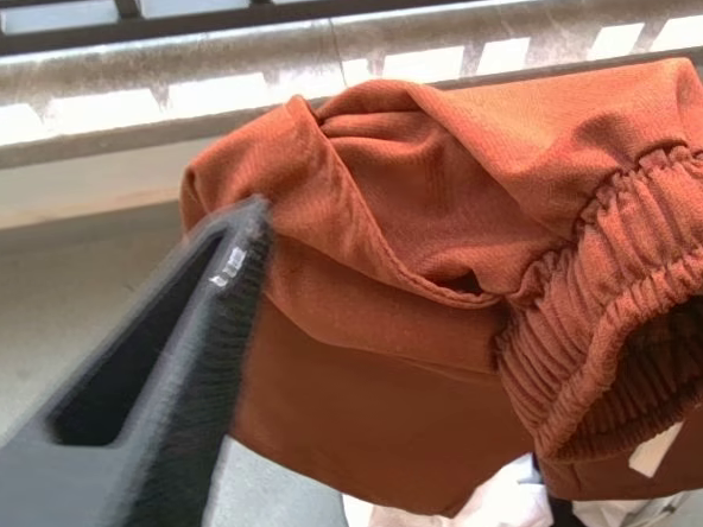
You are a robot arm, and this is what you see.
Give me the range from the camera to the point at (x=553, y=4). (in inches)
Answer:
35.7 in
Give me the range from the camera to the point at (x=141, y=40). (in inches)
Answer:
34.0 in
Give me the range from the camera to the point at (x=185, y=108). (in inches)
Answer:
33.6 in
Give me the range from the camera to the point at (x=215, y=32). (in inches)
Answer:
34.5 in
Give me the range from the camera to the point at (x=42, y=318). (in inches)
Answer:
42.7 in
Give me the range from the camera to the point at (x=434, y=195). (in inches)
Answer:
9.2 in
